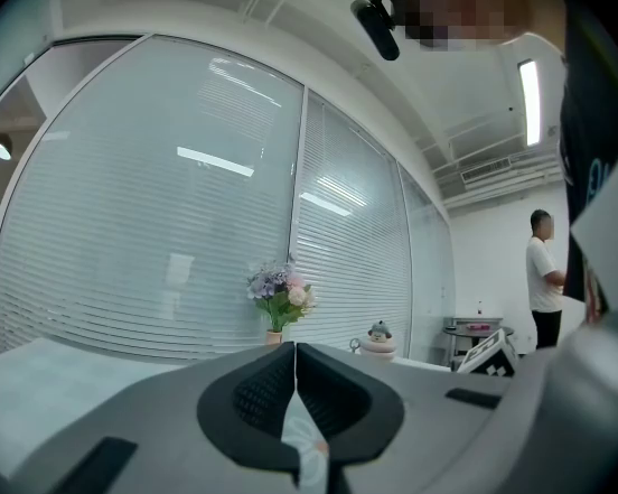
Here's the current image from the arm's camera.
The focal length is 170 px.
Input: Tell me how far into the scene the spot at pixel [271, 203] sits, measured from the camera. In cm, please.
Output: 62.1 cm.
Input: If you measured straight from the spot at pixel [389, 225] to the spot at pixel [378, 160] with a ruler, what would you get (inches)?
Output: Close to 23.4 in.
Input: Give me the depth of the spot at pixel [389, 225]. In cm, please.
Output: Its depth is about 115.3 cm.
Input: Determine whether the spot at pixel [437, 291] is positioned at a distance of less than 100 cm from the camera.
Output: No
